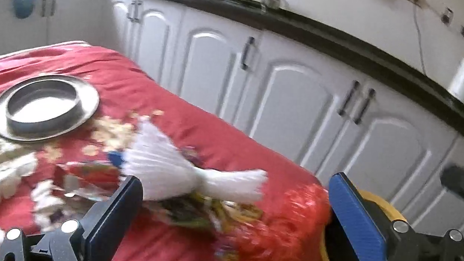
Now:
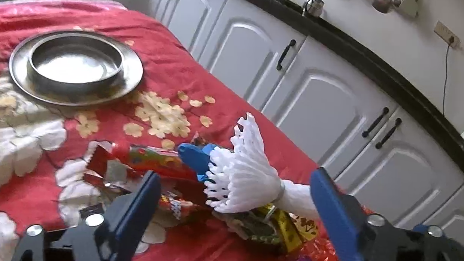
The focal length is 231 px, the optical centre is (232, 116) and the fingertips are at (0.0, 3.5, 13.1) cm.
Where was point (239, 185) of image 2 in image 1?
[142, 176]
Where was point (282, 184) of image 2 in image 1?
[201, 173]
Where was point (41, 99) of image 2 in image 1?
[16, 139]
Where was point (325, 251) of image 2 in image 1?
[255, 232]
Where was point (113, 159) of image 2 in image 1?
[68, 174]
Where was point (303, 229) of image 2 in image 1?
[239, 214]
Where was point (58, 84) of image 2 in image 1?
[28, 125]
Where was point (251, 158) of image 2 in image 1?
[153, 153]
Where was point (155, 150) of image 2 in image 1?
[102, 162]
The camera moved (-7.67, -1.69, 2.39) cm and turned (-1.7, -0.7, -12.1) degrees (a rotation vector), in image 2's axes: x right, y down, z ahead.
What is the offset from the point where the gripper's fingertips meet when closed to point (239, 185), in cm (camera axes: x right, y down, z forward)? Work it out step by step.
Match in image 1: (142, 176)
Lens distortion: too large to triangulate
Estimated depth ≈ 13.3 cm
Right of the camera = (x − centre x) × depth / focal length = (239 − 232) × 13.3 / 231 = 0.4 cm
Down from the camera = (y − centre y) × depth / focal length = (185 − 116) × 13.3 / 231 = 4.0 cm
From the fingertips = (right, down, depth) − fingertips = (0.4, 4.0, 13.3) − (0.0, 3.5, 13.1) = (0.4, 0.5, 0.2) cm
Would the fingertips close on that exact spot? yes
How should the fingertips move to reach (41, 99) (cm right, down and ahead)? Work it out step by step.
Match in image 1: (16, 139)
Lens distortion: too large to triangulate
Estimated depth ≈ 17.6 cm
Right of the camera ≈ -19.7 cm
Down from the camera ≈ -1.7 cm
From the fingertips = (right, down, depth) − fingertips = (-19.7, -1.7, 17.6) − (0.0, 3.5, 13.1) = (-19.7, -5.2, 4.5) cm
Would the fingertips close on that exact spot? no
